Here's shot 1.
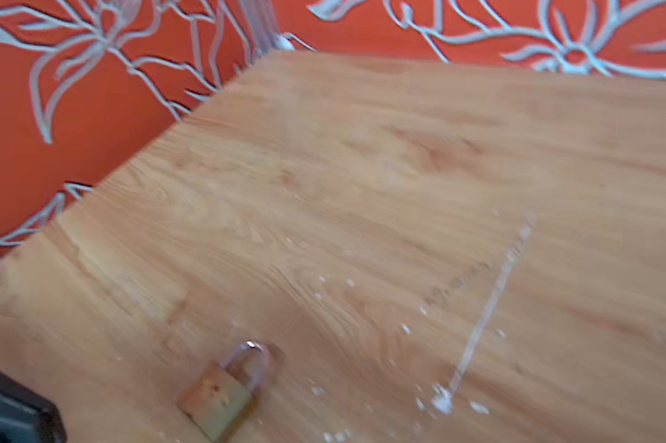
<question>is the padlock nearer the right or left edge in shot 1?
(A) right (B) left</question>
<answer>B</answer>
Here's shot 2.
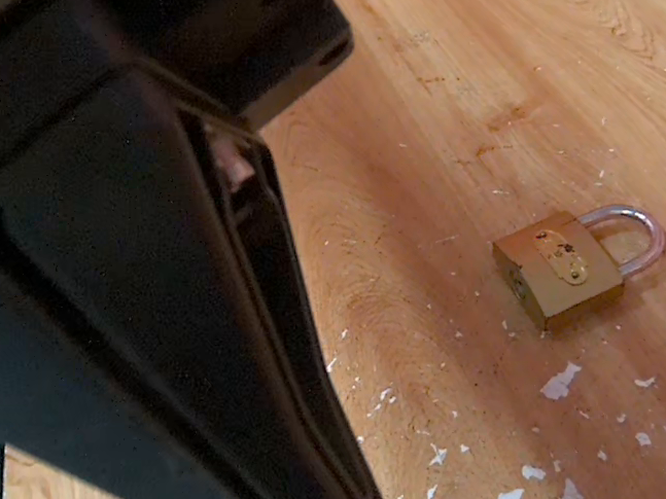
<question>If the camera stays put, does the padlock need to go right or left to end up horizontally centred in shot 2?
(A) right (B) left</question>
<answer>B</answer>
